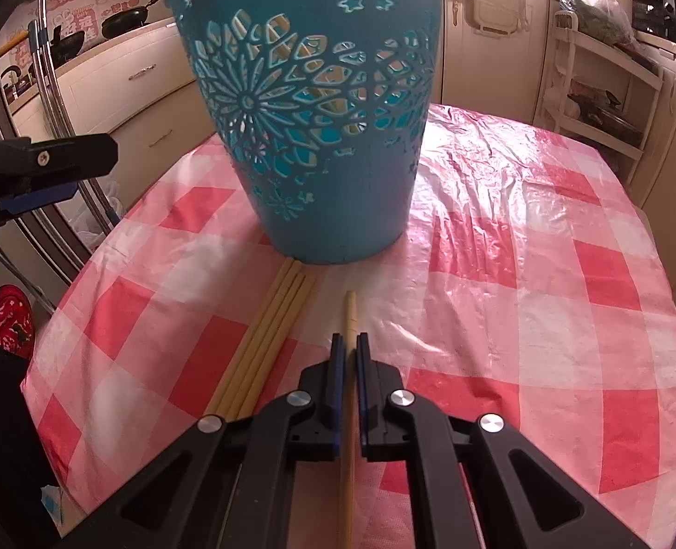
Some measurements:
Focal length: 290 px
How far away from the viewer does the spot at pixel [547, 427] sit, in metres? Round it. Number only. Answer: 0.09
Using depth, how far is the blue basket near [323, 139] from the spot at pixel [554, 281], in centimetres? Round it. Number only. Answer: 15
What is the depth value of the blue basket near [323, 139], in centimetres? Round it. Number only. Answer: 10
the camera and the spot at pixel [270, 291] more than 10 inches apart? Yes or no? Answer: No
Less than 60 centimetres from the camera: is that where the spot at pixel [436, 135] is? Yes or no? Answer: Yes
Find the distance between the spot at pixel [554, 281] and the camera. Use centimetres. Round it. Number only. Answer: 14
